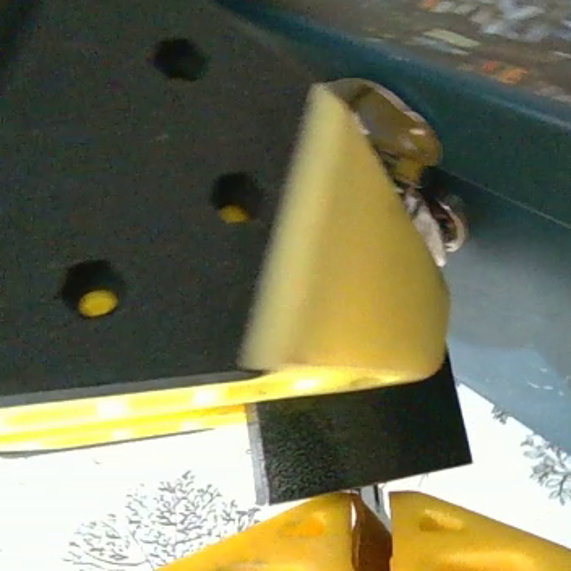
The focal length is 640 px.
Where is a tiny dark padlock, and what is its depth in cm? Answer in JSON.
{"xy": [356, 442], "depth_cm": 8.7}
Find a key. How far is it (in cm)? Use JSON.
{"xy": [372, 553], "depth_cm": 8.3}
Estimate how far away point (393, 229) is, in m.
0.081
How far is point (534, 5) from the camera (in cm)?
9.9
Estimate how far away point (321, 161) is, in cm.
7.2
